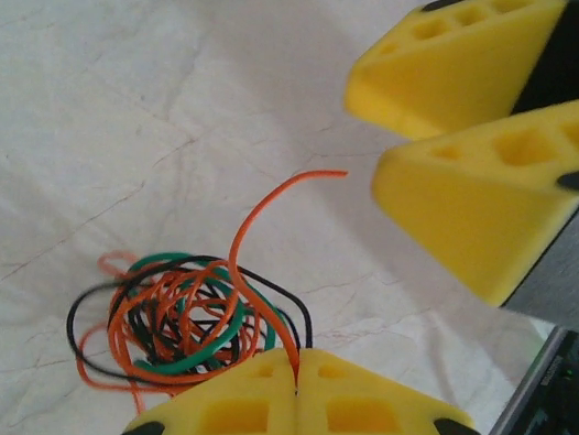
Operator: Do you think the spot at pixel column 269, row 217 or the spot at pixel column 139, row 150 is closer to the camera?
[A] the spot at pixel column 139, row 150 [B] the spot at pixel column 269, row 217
Robot: [A] the spot at pixel column 139, row 150
Operator: Is the spot at pixel column 258, row 136 set back farther from the camera than the spot at pixel column 555, row 22?
[A] Yes [B] No
Robot: [A] Yes
Operator: Quick check: how far is the spot at pixel column 555, row 22 from the spot at pixel column 258, row 136?
[A] 2.8 inches [B] 1.9 inches [C] 4.2 inches [D] 6.3 inches
Robot: [D] 6.3 inches
